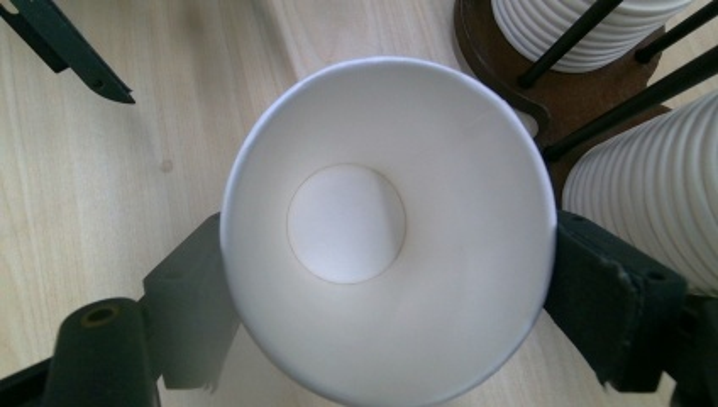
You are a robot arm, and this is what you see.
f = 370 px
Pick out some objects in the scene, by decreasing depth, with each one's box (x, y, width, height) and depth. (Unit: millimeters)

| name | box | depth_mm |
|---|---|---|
| stack of white cups | [491, 0, 202, 73] | 168 |
| stack of white cups | [562, 92, 156, 205] | 120 |

